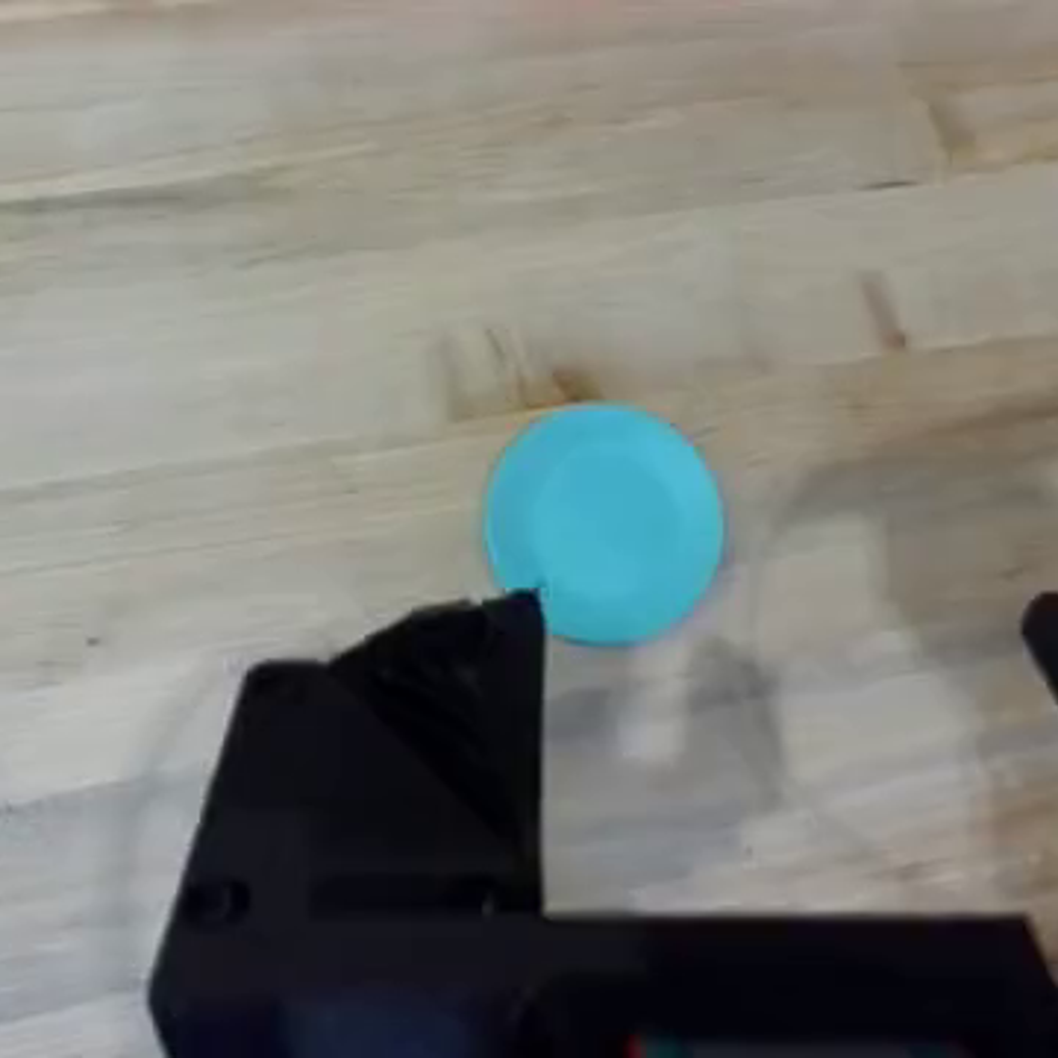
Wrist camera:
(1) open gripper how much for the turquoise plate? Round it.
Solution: 0.12 metres
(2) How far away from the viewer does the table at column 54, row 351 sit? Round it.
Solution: 0.50 metres
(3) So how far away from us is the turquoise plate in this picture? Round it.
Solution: 0.51 metres
